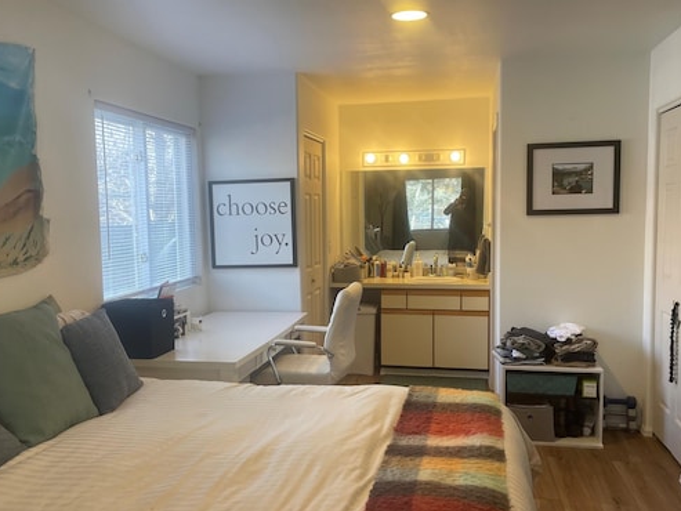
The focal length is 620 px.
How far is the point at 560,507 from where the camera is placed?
302 cm

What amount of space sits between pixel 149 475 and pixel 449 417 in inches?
42.2

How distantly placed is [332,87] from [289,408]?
3.12m

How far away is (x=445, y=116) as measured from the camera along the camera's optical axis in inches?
219

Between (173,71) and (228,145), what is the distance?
2.10ft

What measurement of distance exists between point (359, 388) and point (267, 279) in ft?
6.53

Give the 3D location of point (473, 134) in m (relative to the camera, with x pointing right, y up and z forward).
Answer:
(1.17, 1.07, 5.52)

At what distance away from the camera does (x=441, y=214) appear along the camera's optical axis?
572 centimetres

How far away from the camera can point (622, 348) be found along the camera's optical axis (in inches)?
158

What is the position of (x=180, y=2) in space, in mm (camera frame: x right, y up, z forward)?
(-726, 1147, 2836)

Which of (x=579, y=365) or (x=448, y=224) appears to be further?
(x=448, y=224)

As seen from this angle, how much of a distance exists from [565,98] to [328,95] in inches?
77.6

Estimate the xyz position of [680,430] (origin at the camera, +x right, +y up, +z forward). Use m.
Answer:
(1.89, -0.97, 3.43)

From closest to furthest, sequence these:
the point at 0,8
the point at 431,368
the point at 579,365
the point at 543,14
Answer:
the point at 0,8, the point at 543,14, the point at 579,365, the point at 431,368

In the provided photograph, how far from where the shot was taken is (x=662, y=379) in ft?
12.3

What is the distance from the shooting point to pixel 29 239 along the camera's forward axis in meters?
2.67

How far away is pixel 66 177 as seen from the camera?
2925 mm

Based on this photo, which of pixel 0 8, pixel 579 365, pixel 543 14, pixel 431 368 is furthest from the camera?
pixel 431 368

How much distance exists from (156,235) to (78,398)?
168 cm

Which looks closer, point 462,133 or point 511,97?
point 511,97

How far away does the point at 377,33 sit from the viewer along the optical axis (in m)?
3.39

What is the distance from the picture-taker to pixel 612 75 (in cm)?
395

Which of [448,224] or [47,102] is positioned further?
[448,224]
